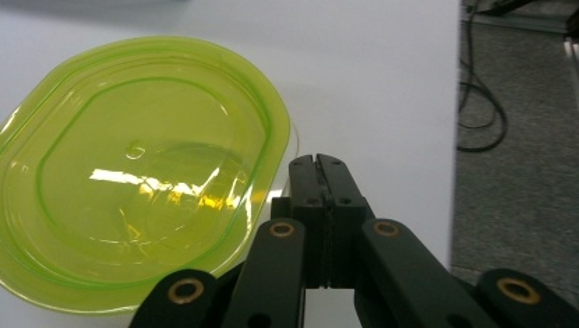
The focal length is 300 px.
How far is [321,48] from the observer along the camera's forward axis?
0.21 m

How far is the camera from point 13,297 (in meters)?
0.14

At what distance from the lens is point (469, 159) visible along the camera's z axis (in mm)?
838

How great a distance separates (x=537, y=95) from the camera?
0.93 m

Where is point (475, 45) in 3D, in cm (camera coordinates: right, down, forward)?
(62.9, -40.2, 102.1)

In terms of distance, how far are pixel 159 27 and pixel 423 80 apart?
194 mm

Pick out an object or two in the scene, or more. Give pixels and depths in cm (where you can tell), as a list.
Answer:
- green lid [134, 179]
- white table [370, 67]: 20.4 cm

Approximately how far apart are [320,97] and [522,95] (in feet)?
3.38

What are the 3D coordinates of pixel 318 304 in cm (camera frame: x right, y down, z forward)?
(1.4, 6.8, 14.6)

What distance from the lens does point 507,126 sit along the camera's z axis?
885mm

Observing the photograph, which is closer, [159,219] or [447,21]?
[159,219]

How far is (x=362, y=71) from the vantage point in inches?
7.96

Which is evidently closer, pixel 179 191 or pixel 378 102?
pixel 179 191

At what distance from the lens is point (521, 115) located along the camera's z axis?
2.956 feet

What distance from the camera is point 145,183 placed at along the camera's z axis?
157 mm

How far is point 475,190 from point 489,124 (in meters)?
0.23

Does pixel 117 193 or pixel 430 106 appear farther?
pixel 430 106

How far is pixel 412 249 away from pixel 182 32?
8.76 inches
